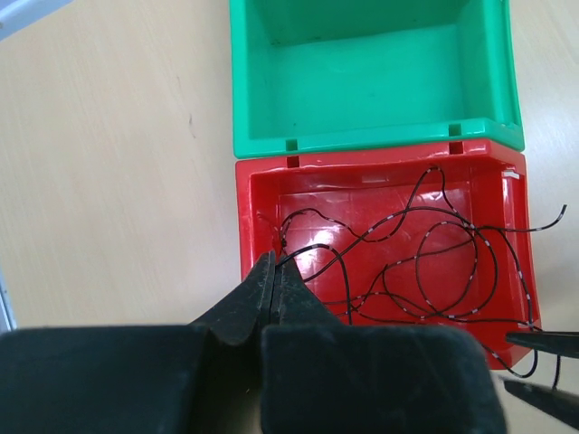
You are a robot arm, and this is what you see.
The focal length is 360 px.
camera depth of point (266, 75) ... 10.1 inches
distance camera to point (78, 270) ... 12.2 inches
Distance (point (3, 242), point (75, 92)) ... 6.1 inches
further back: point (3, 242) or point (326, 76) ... point (3, 242)
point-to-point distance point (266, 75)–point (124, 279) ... 8.1 inches
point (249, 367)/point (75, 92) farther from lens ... point (75, 92)
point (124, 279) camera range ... 11.9 inches
